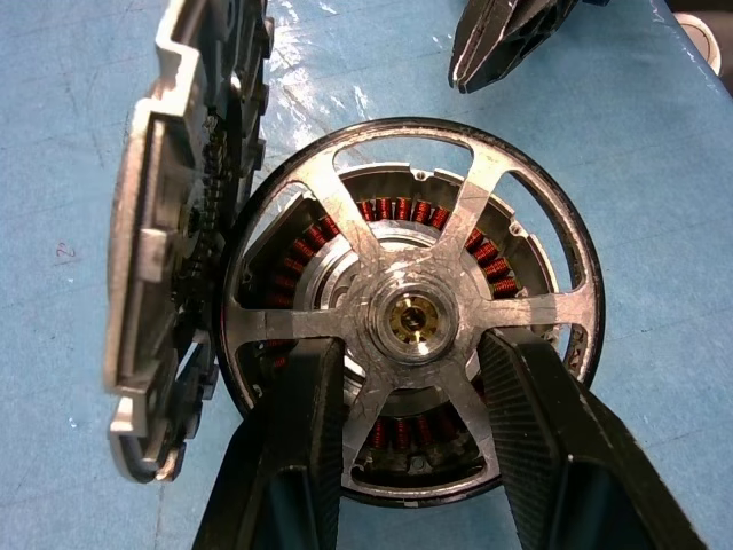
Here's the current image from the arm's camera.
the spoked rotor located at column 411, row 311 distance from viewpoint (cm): 8.7
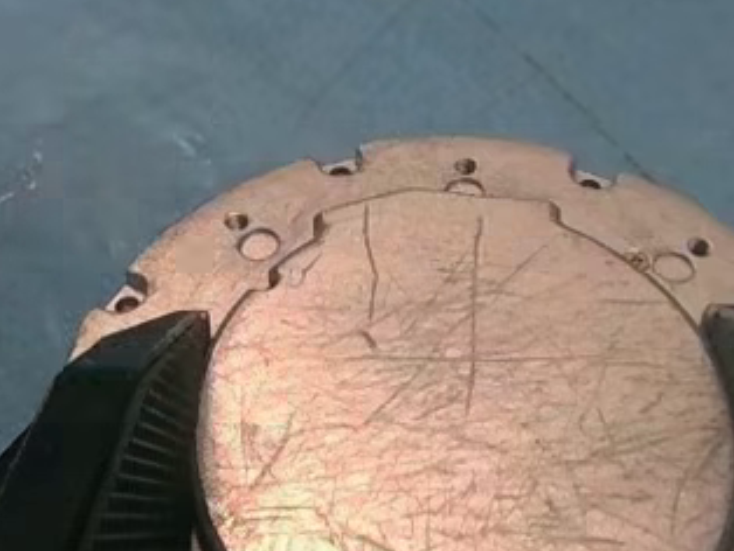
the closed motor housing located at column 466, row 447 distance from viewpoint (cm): 9.3
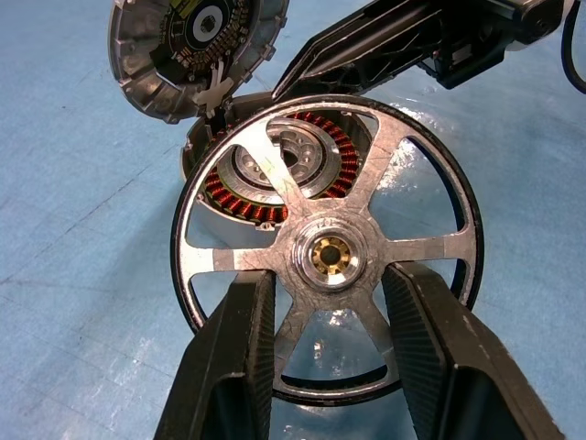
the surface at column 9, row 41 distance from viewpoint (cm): 27.7
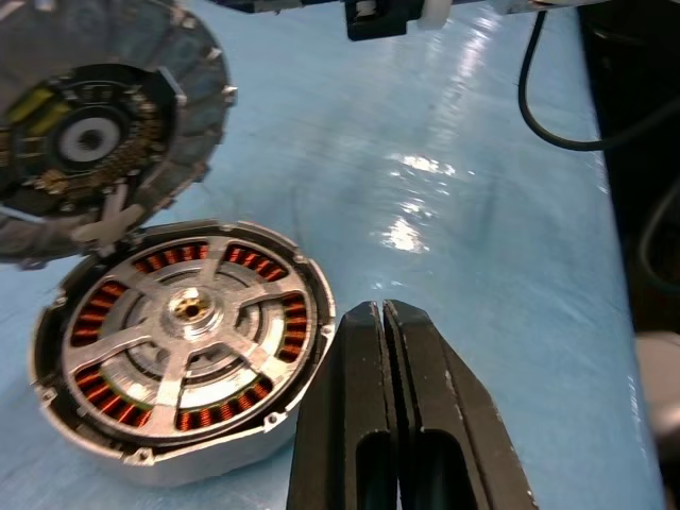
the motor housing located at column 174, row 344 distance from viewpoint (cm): 13.0
